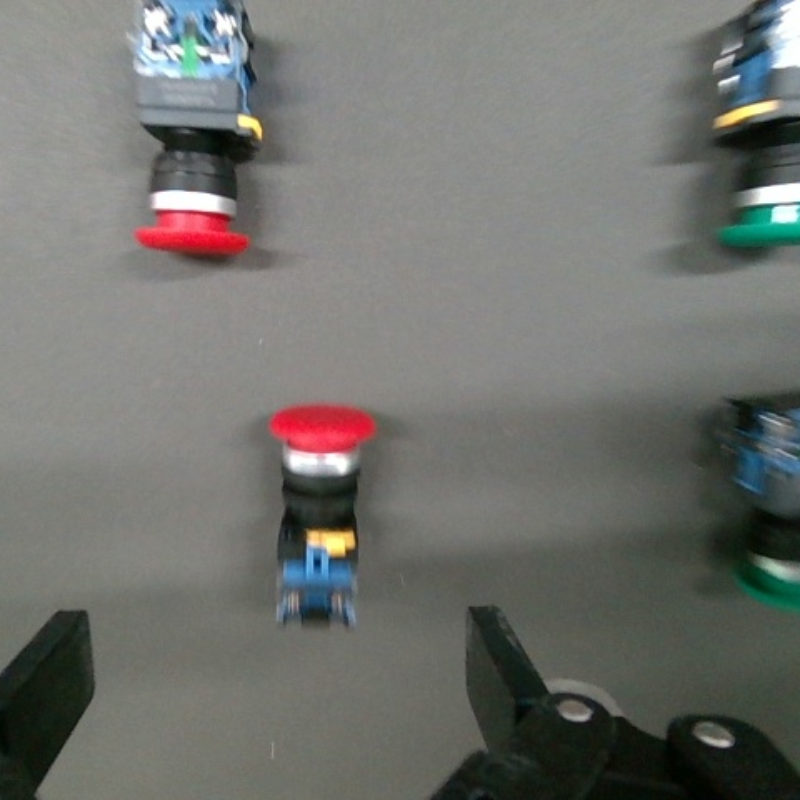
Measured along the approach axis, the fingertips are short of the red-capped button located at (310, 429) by 0.07 m.
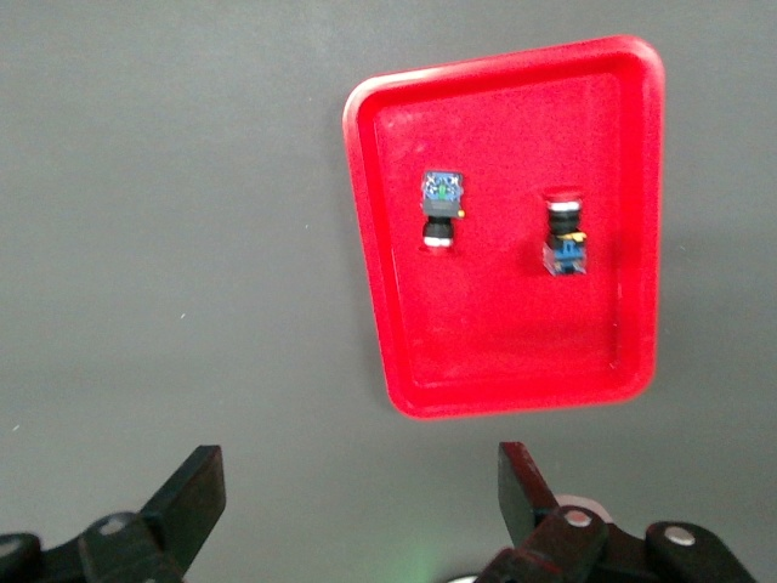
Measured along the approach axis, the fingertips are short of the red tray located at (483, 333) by 0.32 m.
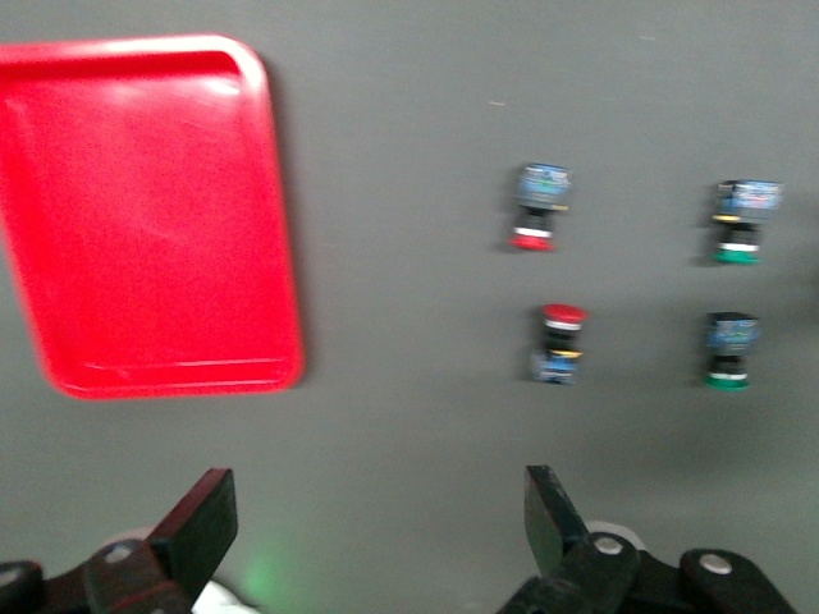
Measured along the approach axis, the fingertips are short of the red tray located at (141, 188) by 0.33 m.
